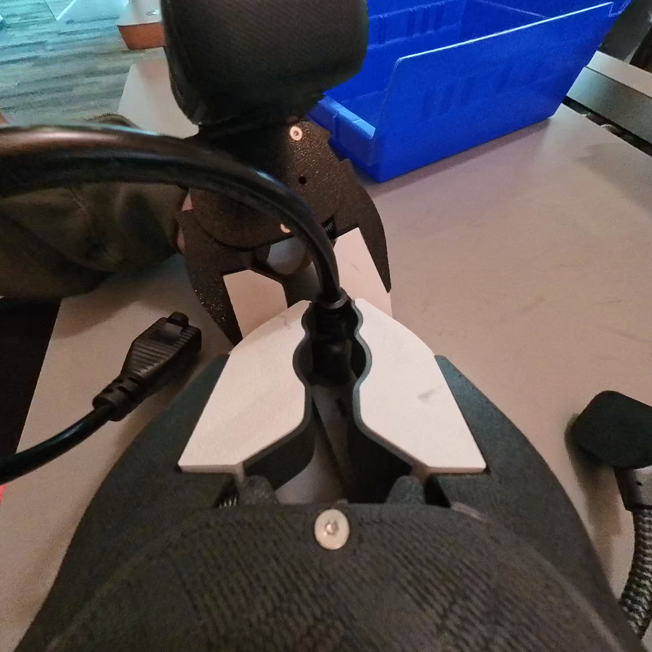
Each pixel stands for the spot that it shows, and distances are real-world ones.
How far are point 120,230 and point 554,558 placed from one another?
10.22 inches

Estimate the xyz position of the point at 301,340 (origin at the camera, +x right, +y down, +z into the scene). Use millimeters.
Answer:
(-8, 5, 101)

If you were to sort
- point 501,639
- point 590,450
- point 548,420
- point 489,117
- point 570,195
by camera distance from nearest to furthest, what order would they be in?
point 501,639, point 590,450, point 548,420, point 570,195, point 489,117

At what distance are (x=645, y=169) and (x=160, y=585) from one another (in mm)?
476

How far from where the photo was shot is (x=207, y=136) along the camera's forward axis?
0.129 meters

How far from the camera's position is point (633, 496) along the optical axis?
0.418ft

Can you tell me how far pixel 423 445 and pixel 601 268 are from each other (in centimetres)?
26.4

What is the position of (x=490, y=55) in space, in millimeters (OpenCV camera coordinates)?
(137, -226, 242)

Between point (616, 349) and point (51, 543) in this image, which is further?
point (616, 349)

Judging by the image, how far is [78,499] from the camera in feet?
0.527

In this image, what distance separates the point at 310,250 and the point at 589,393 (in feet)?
0.637

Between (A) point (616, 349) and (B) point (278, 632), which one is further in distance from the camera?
(A) point (616, 349)

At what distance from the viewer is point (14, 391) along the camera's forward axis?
22.5cm

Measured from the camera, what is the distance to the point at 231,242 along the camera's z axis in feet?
0.451

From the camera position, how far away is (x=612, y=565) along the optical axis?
134mm

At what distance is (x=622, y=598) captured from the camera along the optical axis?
0.365 ft

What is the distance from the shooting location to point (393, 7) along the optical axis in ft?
1.181

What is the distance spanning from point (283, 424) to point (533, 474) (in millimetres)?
56

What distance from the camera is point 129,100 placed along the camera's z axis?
0.442 meters

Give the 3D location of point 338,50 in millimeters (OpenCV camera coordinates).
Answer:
(3, -62, 66)

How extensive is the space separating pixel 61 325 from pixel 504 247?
35.3 cm

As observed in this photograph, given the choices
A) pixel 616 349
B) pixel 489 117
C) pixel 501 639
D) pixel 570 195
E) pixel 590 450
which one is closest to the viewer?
pixel 501 639

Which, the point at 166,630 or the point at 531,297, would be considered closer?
the point at 166,630
